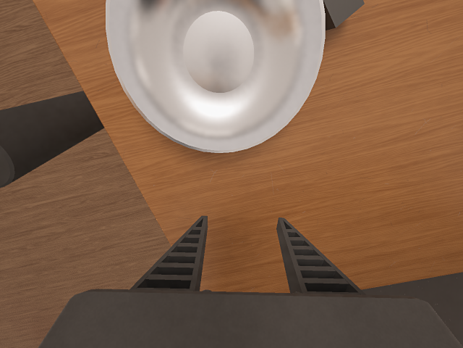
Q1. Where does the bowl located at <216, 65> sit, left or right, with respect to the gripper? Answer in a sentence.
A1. Relative to my fingers, the bowl located at <216, 65> is on my left.

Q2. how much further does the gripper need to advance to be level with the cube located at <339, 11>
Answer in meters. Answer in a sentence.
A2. The remaining forward travel before the fingers are even with the cube located at <339, 11> is 0.139 meters.

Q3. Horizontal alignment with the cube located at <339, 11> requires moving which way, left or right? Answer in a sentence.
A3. To bring the tool in line with the cube located at <339, 11>, nudge it right.

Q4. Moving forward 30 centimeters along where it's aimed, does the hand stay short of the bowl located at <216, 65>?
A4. Nope.

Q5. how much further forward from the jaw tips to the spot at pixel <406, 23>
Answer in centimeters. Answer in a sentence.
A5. Along where the gripper points, the separation between its tips and the spot at pixel <406, 23> is 17.1 centimeters.

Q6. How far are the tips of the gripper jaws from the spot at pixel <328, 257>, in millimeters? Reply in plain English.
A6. Straight-line range from the fingertips to the spot at pixel <328, 257>: 346 millimeters.

